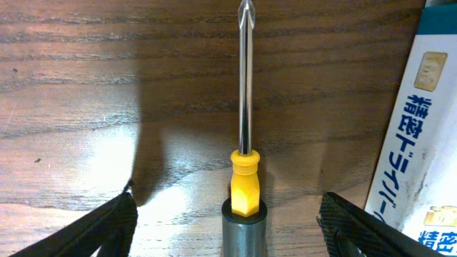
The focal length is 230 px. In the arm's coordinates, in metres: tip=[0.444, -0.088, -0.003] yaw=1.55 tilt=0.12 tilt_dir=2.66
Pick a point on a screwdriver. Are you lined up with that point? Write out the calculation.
Screwdriver: pixel (243, 207)
Where the gripper would land: (225, 212)
Gap right in the image ≈ 0.006 m
Gap up in the image ≈ 0.007 m
Image right, in the arm's axes = (cos(yaw), sin(yaw)) = (cos(1.55), sin(1.55)) = (0.021, 1.000)
Image up, in the arm's axes = (-sin(yaw), cos(yaw)) = (-1.000, 0.021)
Move = gap right × image right + gap up × image up = 0.006 × (0.021, 1.000) + 0.007 × (-1.000, 0.021) = (-0.007, 0.006) m
New position = tip + move = (0.444, -0.088) + (-0.007, 0.006) = (0.437, -0.082) m
Length of the move = √((-0.007)² + 0.006²) = 0.009 m
Lined up (within 0.02 m)? 0.009 < 0.02, so yes
